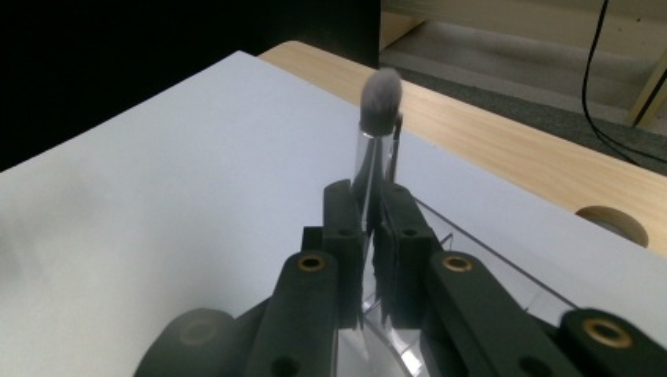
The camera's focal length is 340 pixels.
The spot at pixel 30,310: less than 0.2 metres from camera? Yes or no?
no

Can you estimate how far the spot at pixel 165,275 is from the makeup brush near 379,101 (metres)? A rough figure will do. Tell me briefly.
I get 0.27 metres.

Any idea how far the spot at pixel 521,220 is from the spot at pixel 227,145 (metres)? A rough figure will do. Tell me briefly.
That's roughly 0.31 metres.

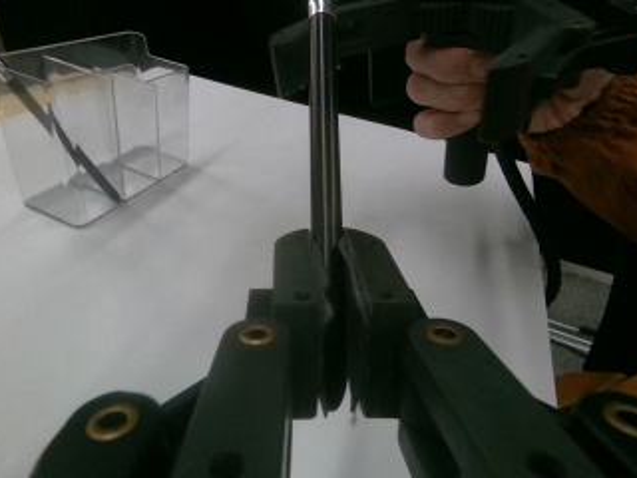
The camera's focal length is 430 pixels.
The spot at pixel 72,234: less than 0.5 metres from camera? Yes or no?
yes

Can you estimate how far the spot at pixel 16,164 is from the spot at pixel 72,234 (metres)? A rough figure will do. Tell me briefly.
I get 0.06 metres.

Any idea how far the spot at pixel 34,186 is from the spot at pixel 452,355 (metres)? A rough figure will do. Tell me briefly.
That's roughly 0.30 metres.

